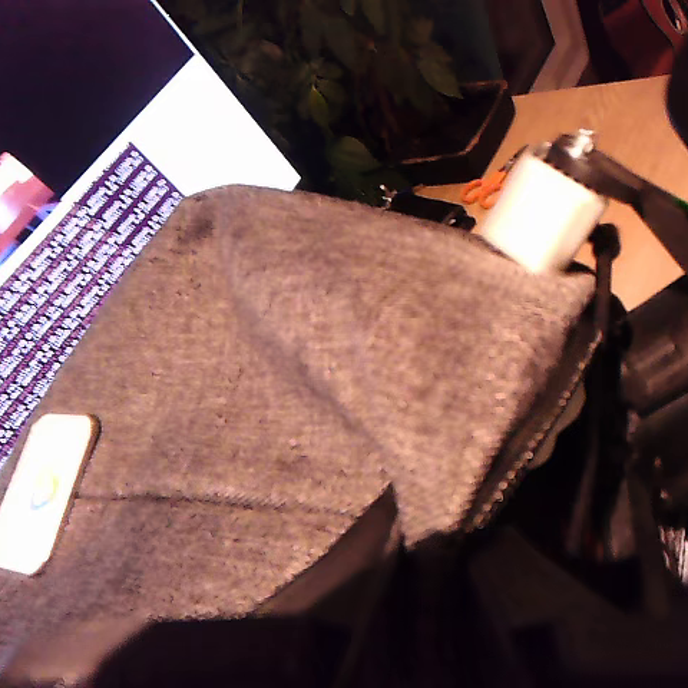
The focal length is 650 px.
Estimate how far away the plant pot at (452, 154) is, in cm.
70.7
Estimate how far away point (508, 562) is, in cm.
9.2
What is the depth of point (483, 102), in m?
0.72
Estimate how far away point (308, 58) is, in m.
0.62
